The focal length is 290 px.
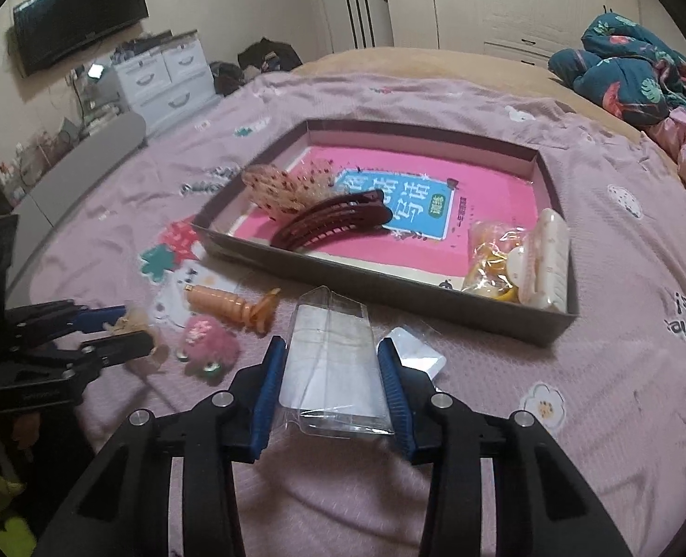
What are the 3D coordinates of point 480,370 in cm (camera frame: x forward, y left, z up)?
(15.4, -8.5, -5.6)

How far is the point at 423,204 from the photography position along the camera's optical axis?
0.252 metres

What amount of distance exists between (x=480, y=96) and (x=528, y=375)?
1.740ft

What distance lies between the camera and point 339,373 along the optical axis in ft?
0.348

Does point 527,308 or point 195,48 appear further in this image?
point 195,48

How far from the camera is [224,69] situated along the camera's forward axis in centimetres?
129.1

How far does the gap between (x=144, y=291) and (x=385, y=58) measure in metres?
1.193

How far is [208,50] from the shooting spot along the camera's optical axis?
54.53 inches

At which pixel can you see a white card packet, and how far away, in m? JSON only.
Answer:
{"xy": [419, 360], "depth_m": 0.153}

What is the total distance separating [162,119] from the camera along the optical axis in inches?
40.25

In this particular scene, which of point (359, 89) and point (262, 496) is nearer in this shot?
point (262, 496)

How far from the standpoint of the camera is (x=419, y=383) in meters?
0.087

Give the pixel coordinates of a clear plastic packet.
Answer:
[335,378]

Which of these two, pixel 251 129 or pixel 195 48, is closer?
pixel 251 129

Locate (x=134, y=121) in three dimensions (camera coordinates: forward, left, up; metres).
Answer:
(0.836, 0.884, 0.673)

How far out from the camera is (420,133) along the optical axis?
0.303 m

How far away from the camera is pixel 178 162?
392mm

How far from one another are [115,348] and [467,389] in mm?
216

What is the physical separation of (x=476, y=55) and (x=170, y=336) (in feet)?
5.536
